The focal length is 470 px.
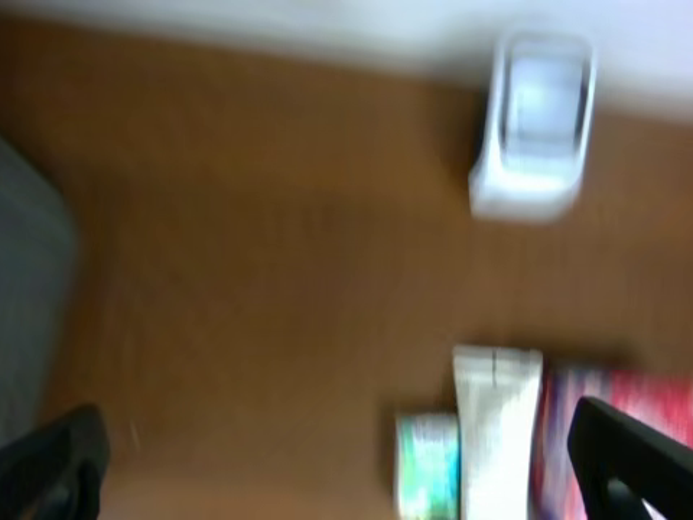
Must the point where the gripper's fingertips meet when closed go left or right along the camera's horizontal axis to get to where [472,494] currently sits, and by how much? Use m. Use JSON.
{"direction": "right", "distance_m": 0.104}

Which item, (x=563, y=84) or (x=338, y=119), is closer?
(x=563, y=84)

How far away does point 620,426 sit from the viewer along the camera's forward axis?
80mm

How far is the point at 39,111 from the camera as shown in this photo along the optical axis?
1.466ft

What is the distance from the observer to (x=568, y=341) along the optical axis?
440mm

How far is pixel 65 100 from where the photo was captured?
45.0 centimetres

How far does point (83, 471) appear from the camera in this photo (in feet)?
0.29

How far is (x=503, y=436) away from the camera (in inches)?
15.09

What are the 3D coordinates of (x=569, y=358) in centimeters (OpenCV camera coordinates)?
(20.8, 9.2, 43.7)

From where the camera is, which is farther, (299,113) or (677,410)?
(299,113)

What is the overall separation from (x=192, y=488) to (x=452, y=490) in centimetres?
22.1

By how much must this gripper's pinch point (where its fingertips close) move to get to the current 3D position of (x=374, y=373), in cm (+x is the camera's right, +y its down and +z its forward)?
(2.7, 6.9, 33.0)

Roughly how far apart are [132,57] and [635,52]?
1.621 ft

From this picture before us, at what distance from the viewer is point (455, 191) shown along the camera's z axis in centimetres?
45.8

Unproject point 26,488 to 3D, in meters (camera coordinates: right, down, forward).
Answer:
(-0.051, 0.037, 0.074)

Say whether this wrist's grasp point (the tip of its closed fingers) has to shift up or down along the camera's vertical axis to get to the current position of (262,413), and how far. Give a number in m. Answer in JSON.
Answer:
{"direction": "down", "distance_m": 0.102}

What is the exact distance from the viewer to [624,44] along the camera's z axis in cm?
44.3

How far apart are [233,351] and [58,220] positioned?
194mm

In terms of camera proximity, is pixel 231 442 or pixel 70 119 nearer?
pixel 231 442

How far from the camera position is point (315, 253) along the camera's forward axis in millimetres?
440

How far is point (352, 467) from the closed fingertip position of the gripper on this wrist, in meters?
0.35

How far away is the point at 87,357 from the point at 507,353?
380 millimetres

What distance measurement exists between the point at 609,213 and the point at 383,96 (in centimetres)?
25.3

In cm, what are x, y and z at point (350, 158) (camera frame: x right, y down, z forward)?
(0.3, -9.9, 45.7)

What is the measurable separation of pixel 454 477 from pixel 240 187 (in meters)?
0.32
